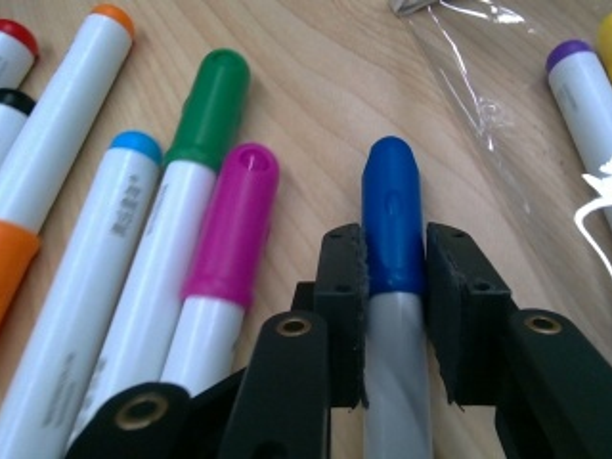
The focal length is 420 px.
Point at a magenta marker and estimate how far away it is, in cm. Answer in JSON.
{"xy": [217, 291], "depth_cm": 9.9}
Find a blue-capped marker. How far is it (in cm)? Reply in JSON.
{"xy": [396, 415], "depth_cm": 7.7}
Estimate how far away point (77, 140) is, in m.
0.128
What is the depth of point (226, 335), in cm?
9.6
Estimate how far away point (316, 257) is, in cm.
11.7
